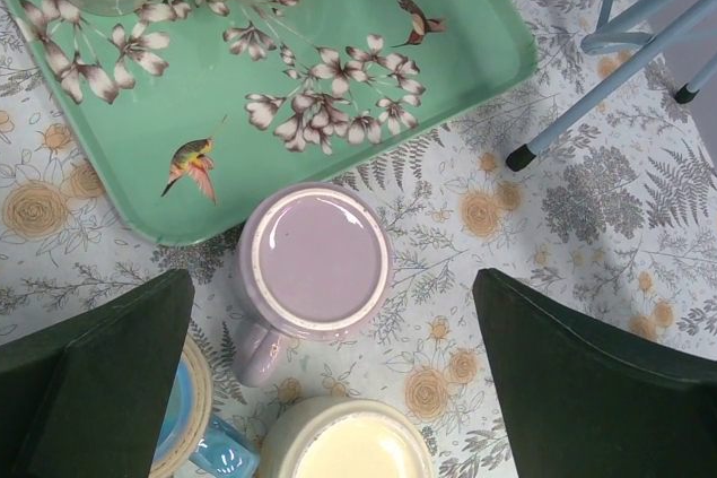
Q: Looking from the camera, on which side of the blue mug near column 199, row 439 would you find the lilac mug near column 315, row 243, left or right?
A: right
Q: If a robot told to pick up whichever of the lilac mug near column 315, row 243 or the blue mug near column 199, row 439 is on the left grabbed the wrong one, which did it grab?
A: the lilac mug
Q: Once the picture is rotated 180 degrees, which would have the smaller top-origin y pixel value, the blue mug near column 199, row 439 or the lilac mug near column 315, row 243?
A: the blue mug
